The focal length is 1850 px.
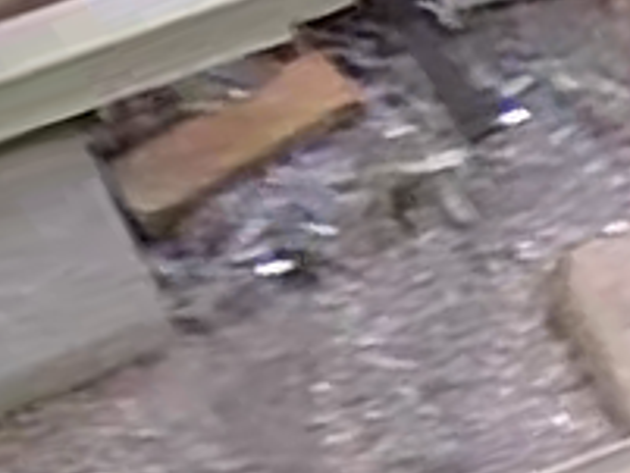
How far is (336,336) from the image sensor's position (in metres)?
0.597

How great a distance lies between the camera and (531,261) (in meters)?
0.608

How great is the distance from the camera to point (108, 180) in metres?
0.600

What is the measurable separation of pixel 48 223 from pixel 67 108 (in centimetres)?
3.7

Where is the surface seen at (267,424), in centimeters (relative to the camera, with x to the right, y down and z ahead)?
(-1.5, 5.9, 58.0)

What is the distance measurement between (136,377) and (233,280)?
47mm

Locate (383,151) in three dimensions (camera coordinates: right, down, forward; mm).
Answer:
(23, -28, 624)

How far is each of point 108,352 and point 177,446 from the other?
3.7 cm

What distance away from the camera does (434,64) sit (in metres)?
0.634

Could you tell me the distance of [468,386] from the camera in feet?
1.933

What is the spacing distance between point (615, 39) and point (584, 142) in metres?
0.046

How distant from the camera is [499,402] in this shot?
58.6 cm

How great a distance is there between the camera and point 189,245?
60.3 cm

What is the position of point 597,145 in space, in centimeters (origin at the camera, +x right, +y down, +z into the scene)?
(9.6, -3.1, 62.8)

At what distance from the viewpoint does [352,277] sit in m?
0.607

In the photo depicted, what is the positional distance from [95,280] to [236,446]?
6.9 centimetres

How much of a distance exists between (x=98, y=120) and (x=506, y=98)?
14.1 centimetres

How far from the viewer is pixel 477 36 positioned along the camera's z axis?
25.30 inches
